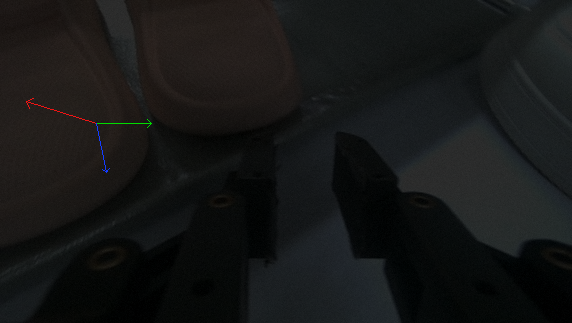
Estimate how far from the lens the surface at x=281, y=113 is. approx. 155 mm
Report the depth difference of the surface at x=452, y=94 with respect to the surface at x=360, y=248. approx. 121 mm
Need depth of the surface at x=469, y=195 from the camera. approx. 160 mm
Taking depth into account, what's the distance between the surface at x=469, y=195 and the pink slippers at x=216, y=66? approx. 153 mm
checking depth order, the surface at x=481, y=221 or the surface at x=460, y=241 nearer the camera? the surface at x=460, y=241
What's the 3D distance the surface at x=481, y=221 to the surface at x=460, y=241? approx. 112 mm
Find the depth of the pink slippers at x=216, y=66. approx. 152 mm
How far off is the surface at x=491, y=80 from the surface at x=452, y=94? approx. 24 mm
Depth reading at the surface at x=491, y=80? approx. 193 mm
